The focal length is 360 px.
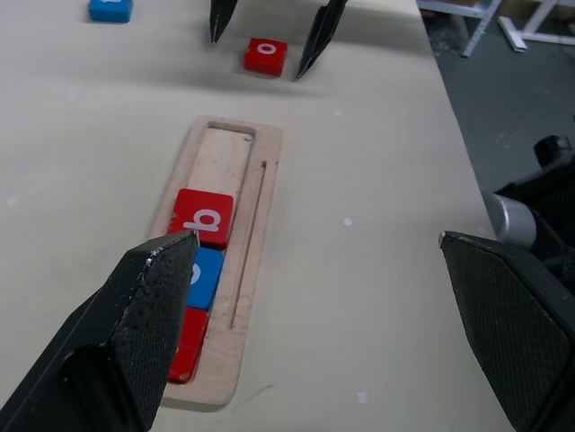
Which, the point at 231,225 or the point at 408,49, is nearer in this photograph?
the point at 231,225

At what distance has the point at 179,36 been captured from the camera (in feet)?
0.874

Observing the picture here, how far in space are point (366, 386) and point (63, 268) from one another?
148mm

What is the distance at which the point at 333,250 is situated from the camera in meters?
0.190

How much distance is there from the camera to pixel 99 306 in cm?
6.2

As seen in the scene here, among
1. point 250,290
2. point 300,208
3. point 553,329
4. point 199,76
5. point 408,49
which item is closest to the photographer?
point 553,329

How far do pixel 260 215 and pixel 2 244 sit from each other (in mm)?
123

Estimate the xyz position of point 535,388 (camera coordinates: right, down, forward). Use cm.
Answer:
(4.6, 3.1, 6.4)

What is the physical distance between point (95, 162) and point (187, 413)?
0.141m

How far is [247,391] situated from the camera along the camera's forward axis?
5.81 inches

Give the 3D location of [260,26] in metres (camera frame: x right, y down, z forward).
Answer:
(-0.022, -0.158, 0.290)

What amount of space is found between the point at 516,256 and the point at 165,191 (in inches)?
6.55

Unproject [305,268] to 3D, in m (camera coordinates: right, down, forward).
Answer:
(0.009, 0.026, 0.182)

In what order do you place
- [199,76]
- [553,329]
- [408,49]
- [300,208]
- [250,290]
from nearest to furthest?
[553,329] < [250,290] < [300,208] < [199,76] < [408,49]

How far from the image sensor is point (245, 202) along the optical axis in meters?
0.195

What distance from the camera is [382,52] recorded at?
297 millimetres

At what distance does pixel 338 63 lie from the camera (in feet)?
0.914

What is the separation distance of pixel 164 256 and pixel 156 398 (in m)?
0.029

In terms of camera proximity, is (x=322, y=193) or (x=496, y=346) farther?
(x=322, y=193)

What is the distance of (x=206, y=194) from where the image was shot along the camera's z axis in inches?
7.45

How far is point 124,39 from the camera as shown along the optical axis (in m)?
0.255

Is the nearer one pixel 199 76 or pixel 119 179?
pixel 119 179
